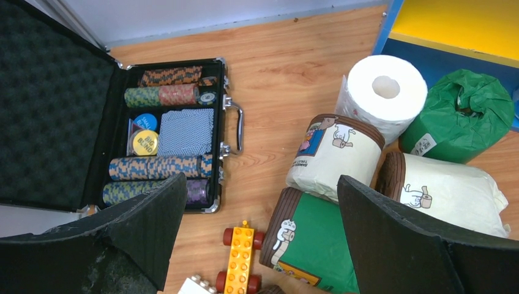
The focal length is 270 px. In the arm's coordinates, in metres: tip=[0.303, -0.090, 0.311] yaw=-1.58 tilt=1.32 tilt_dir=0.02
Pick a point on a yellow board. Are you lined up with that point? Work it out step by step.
Yellow board: at (242, 242)
Where the gripper would land if lowered vertically: (279, 229)
Gap right in the image: about -0.059 m
Gap up in the image: about -0.008 m
Image right, in the arm's axes = (cos(yaw), sin(yaw)) = (cos(-1.58), sin(-1.58)) = (-0.009, -1.000)
Image up, in the arm's axes = (-sin(yaw), cos(yaw)) = (1.000, -0.009)
Move = gap right * image right + gap up * image up = -0.059 * (-0.009, -1.000) + (-0.008) * (1.000, -0.009) = (-0.007, 0.059) m
Target = tip + move = (0.303, -0.090) + (-0.007, 0.059) = (0.296, -0.031) m
Length of the move = sqrt((-0.007)^2 + 0.059^2) = 0.059 m
Lined up (within 0.02 m)? 0.059 >= 0.02, so no
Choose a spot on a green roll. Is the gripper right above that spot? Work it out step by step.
Green roll: at (462, 122)
Where the gripper would land if lowered vertically: (279, 229)
Gap right in the image: about 0.237 m
Gap up in the image: about 0.127 m
Image right, in the arm's axes = (cos(yaw), sin(yaw)) = (cos(-1.58), sin(-1.58)) = (-0.009, -1.000)
Image up, in the arm's axes = (-sin(yaw), cos(yaw)) = (1.000, -0.009)
Move = gap right * image right + gap up * image up = 0.237 * (-0.009, -1.000) + 0.127 * (1.000, -0.009) = (0.125, -0.238) m
Target = tip + move = (0.303, -0.090) + (0.125, -0.238) = (0.428, -0.328) m
Length of the move = sqrt(0.125^2 + (-0.238)^2) = 0.269 m
Lined up (within 0.02 m)? 0.269 >= 0.02, so no
